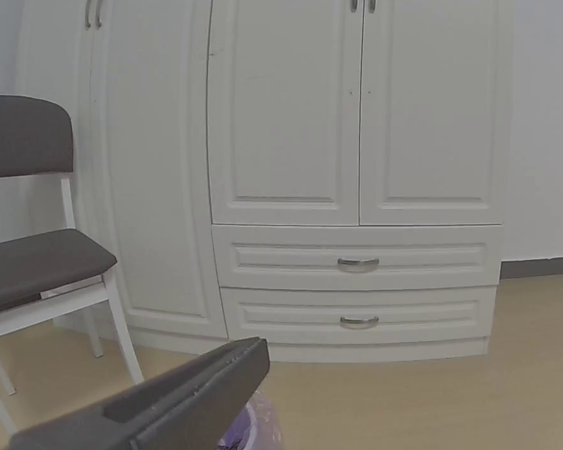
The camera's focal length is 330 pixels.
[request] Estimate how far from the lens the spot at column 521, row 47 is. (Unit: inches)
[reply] 39.7
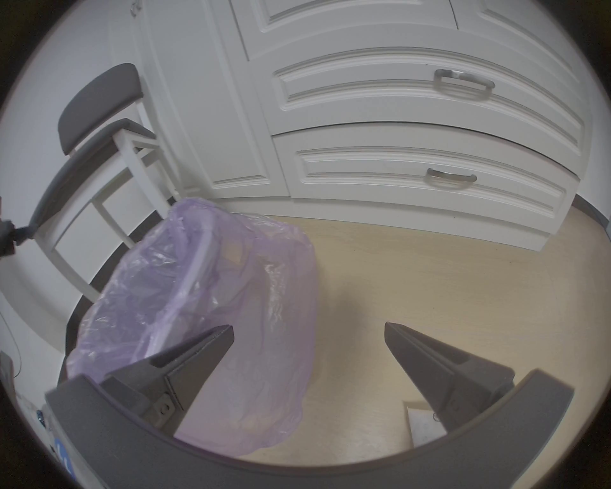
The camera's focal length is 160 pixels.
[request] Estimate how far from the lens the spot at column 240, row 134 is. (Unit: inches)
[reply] 14.8
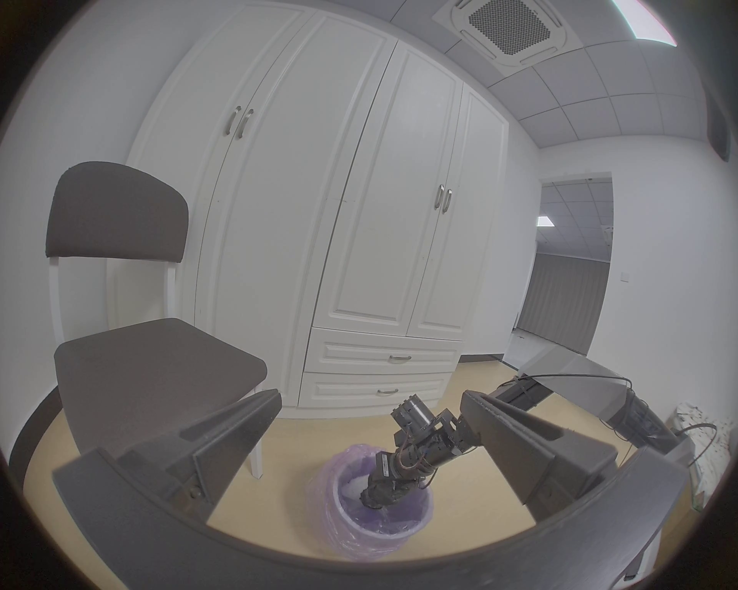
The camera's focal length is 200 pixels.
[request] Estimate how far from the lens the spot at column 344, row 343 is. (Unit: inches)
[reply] 29.0
